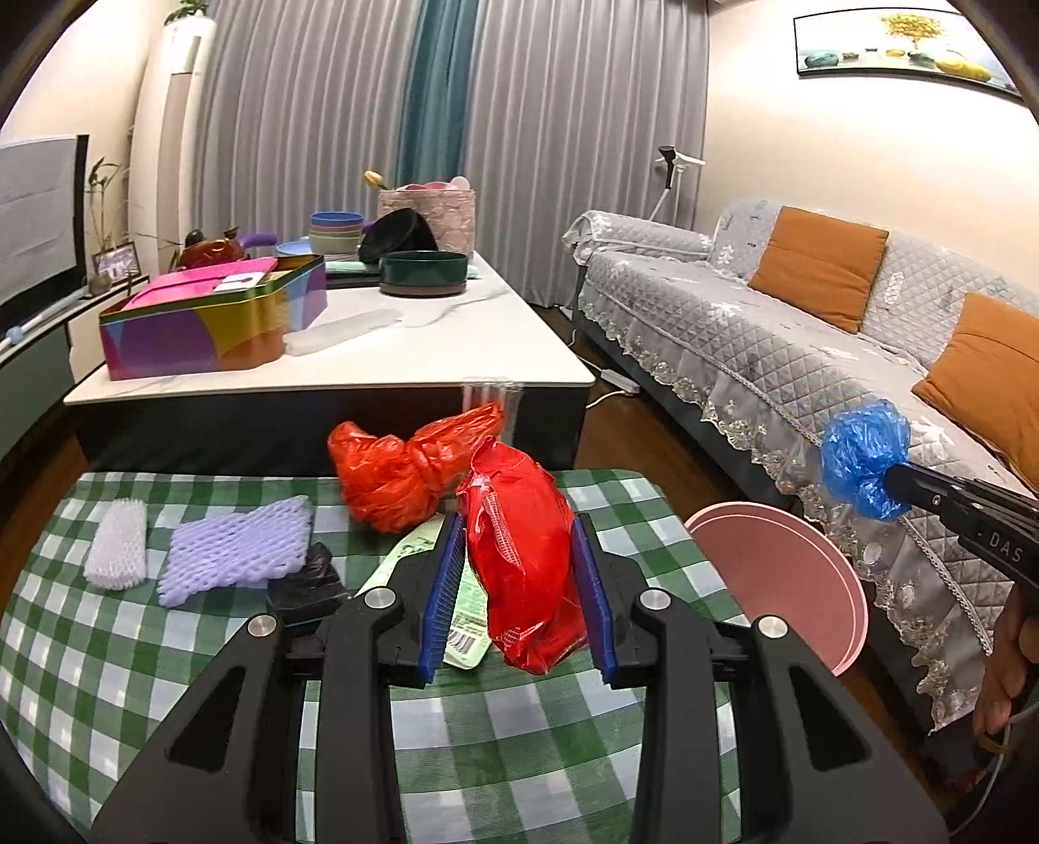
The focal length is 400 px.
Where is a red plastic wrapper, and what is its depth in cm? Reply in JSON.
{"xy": [517, 517], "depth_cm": 10.9}
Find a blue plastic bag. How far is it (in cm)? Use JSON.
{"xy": [863, 441], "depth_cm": 16.1}
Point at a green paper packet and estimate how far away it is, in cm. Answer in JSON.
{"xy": [467, 640], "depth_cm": 21.9}
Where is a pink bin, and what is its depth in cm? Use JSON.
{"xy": [773, 561], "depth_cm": 41.9}
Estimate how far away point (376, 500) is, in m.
0.265
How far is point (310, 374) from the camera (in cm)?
30.7
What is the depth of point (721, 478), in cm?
93.7
